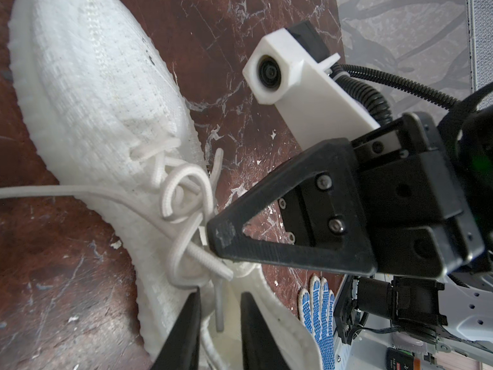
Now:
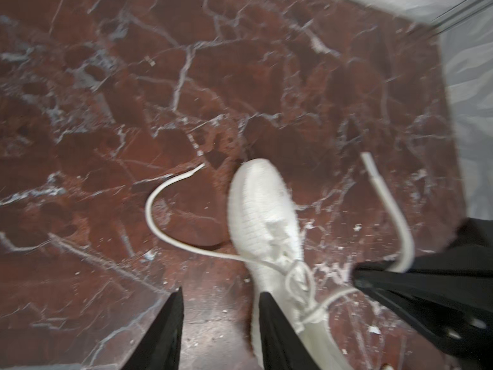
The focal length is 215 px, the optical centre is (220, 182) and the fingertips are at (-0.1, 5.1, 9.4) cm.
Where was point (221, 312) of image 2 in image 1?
[68, 322]
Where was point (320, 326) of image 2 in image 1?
[252, 278]
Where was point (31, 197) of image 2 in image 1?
out of view
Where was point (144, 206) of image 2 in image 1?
out of view
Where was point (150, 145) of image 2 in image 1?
out of view
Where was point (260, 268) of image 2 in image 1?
[122, 215]
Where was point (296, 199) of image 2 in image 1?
[188, 93]
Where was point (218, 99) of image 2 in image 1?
out of view
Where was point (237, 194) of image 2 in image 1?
[26, 51]
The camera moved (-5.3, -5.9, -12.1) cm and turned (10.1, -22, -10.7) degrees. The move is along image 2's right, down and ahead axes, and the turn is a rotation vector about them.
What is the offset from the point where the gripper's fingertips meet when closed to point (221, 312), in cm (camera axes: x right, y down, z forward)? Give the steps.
Match in image 1: (68, 322)
Lens distortion: small
Corrected for the turn = (68, 322) rotated by (-10.1, 22, 10.7) degrees = (136, 325)
Parallax in x = 136 - 221 = -85 px
Pixels from centre = 136 - 220 = -84 px
Depth = (focal length · move right - pixels from centre · move ahead) / parallax = (215 · (-5.3) - (-84) · (-12.1)) / (-85) = (-1139.5 - 1016.4) / (-85) = -2155.9 / (-85) = 25.4 cm
Right of the camera ≈ 0.1 cm
Down from the camera ≈ 14.3 cm
From the fingertips = (right, down, depth) - fingertips = (0.1, 14.3, 25.4) - (-0.1, 5.1, 9.4) = (0.2, 9.2, 16.0) cm
Between the fingers? no
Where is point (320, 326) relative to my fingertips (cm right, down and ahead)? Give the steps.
Match in image 1: (252, 278)
Lens distortion: small, but non-square pixels can throw off triangulation
Depth by eye ≈ 22.4 cm
Right of the camera ≈ 10.4 cm
Down from the camera ≈ 14.0 cm
From the fingertips = (right, down, depth) - fingertips = (10.4, 14.0, 22.4) - (-0.1, 5.1, 9.4) = (10.5, 8.9, 13.0) cm
Between the fingers? no
